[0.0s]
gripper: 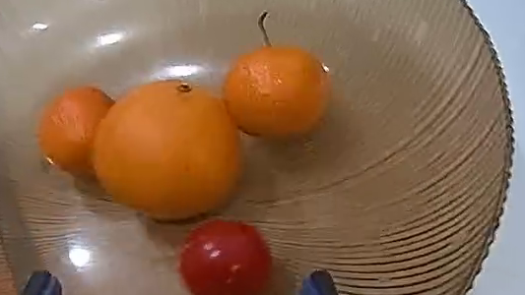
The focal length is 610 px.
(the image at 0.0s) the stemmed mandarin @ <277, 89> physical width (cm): 4.4
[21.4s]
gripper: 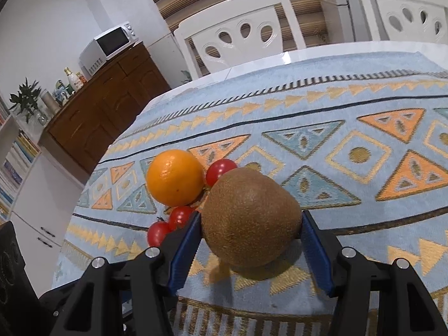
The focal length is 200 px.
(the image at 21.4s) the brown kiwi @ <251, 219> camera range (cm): 9.2
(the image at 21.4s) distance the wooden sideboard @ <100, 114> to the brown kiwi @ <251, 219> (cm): 136.3
